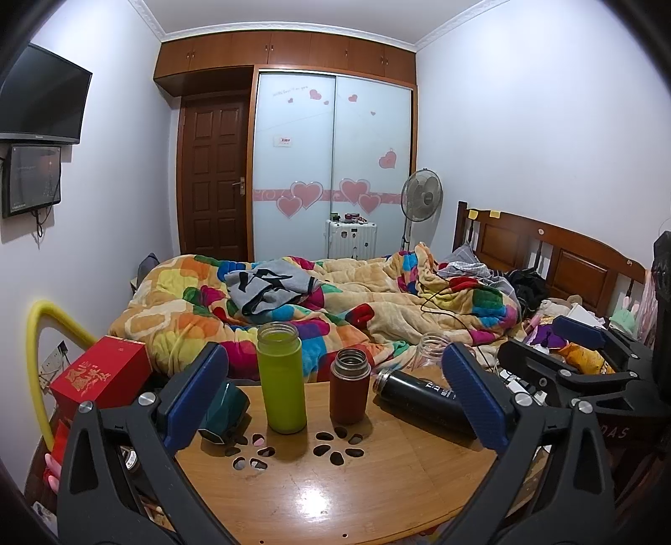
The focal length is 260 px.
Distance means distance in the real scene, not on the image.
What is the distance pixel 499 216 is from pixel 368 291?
1.010 m

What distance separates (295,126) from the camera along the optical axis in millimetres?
2007

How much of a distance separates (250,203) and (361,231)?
39.23 inches

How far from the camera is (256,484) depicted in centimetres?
24.8

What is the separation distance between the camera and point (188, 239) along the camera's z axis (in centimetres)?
263.7

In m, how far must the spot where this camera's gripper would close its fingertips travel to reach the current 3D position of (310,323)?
0.628

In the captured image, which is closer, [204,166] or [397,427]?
[397,427]

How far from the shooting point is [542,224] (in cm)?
103.6

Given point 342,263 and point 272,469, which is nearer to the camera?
point 272,469

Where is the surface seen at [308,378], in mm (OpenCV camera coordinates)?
(-73, 282, 634)

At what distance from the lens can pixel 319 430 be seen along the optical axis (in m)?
0.360

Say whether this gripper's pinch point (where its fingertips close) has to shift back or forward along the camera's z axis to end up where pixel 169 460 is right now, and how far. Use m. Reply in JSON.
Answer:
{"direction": "back", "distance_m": 0.086}

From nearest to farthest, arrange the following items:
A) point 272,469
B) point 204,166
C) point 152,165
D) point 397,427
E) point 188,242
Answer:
point 272,469 → point 397,427 → point 152,165 → point 204,166 → point 188,242

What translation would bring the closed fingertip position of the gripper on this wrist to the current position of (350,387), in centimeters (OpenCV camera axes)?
(2.1, 13.4, 21.5)

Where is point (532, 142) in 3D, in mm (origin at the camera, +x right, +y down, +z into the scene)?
(1120, -732, 1008)

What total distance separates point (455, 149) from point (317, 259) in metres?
1.583

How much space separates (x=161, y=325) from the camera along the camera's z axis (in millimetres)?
585

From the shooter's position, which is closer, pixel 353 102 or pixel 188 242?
pixel 353 102

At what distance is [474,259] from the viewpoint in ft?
4.990

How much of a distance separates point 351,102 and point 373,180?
78.2 centimetres

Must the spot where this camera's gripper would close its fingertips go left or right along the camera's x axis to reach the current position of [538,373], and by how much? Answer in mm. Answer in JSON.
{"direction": "right", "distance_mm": 108}

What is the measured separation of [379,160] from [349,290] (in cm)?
167.8

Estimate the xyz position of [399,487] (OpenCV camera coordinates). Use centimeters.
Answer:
(8.7, 29.6, 25.1)

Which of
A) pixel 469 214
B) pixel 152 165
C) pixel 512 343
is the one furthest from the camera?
pixel 152 165

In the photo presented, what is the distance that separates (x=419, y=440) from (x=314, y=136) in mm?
2298

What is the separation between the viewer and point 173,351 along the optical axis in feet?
1.793

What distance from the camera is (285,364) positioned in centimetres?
30.7
